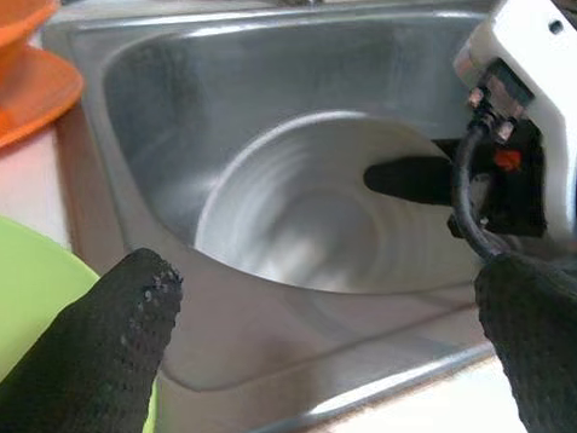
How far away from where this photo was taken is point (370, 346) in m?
0.168

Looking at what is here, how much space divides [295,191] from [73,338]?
24.9cm

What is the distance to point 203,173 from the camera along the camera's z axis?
0.497 meters

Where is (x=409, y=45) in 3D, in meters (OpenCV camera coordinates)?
(0.133, -0.187, 0.546)

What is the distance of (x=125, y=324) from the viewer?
7.3cm

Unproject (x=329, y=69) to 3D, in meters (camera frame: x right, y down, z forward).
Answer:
(0.044, -0.155, 0.524)

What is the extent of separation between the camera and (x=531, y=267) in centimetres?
8.7

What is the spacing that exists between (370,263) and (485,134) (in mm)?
146

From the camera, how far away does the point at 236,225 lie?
11.91 inches

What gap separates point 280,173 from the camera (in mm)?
304

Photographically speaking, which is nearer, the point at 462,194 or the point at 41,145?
the point at 462,194

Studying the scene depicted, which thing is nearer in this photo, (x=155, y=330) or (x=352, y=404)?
(x=155, y=330)

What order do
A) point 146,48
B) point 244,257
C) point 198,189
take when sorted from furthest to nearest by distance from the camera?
point 198,189
point 146,48
point 244,257

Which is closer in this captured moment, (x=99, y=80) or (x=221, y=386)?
(x=221, y=386)

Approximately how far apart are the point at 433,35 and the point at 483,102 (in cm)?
40.6

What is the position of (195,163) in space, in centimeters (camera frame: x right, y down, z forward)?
(-9.3, -5.2, 48.8)

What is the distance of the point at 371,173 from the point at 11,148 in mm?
204

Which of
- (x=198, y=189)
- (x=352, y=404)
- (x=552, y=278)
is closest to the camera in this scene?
(x=552, y=278)

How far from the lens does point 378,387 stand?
0.507 feet

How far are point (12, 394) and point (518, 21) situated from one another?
0.204m

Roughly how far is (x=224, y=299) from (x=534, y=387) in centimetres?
12.2

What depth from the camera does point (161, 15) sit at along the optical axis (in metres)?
0.453

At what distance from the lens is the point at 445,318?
0.180 metres
